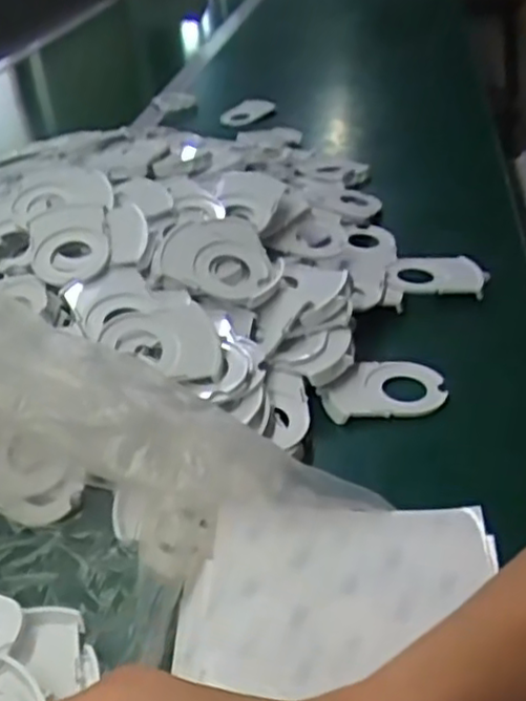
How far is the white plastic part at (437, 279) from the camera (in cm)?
58.2
